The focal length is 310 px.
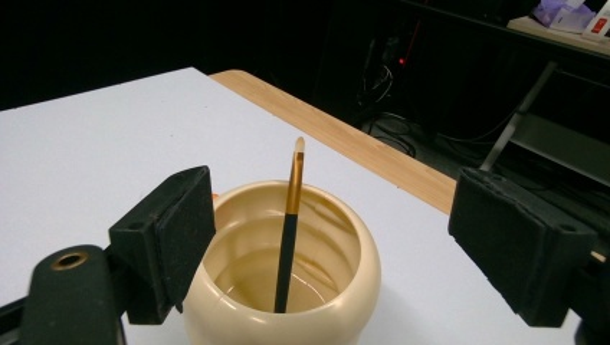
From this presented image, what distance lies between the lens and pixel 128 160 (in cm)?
33.1

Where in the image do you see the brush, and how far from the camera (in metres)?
[288, 232], 0.175 metres

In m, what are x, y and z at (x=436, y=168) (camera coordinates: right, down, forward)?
(0.681, -0.017, 1.606)

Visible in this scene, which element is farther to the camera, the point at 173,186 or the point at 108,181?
the point at 108,181

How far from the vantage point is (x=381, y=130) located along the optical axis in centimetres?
182.3

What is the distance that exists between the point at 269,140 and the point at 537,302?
1.135 feet

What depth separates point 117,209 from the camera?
0.281 meters

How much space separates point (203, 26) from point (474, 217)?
1.314m

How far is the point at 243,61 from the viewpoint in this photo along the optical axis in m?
1.413

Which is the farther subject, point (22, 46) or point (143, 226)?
point (22, 46)

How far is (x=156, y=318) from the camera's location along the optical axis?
69mm

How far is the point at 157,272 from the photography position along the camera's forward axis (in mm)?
68

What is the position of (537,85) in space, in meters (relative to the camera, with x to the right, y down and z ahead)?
(0.917, -0.341, 1.220)

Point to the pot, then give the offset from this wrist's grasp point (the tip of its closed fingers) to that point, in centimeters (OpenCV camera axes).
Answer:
(325, 322), offset (0.0, 5.5, 1.6)

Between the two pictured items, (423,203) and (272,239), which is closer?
(272,239)

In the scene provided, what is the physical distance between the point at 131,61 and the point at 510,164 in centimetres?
187.7

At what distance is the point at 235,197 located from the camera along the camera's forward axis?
6.90 inches

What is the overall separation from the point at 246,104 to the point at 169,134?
0.125m

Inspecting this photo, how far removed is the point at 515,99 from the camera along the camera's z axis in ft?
5.150
